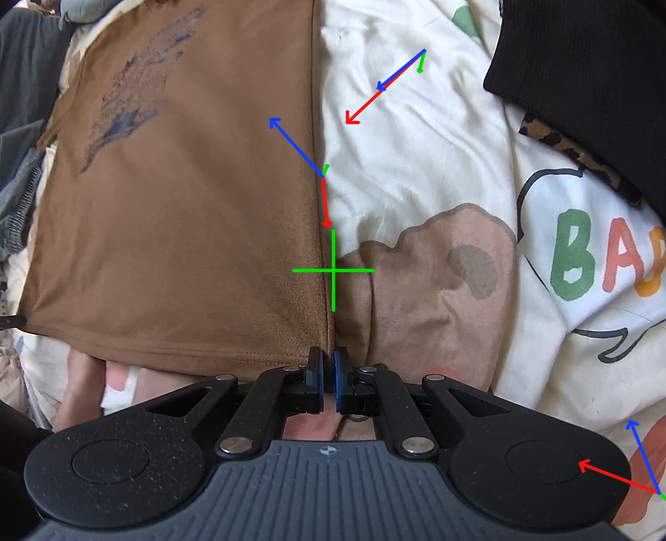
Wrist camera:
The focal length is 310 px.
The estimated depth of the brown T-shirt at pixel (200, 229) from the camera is one hundred ninety-four millimetres.
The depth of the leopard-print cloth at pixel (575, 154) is one hundred twenty-two millimetres.
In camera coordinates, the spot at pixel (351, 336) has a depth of one hundred sixty-nine millimetres.
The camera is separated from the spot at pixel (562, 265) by one hundred thirty-three millimetres.
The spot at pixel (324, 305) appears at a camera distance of one hundred sixty-four millimetres.
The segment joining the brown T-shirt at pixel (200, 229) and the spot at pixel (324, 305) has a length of one hundred one millimetres.
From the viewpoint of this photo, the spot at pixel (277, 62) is two hundred thirteen millimetres away.
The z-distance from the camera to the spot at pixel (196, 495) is forty millimetres.
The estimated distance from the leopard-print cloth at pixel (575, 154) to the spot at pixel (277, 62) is two hundred thirty-three millimetres.
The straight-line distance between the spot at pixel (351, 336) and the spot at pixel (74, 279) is three hundred thirty-four millimetres.
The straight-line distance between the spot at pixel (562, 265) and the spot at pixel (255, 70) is two hundred seventy-four millimetres.
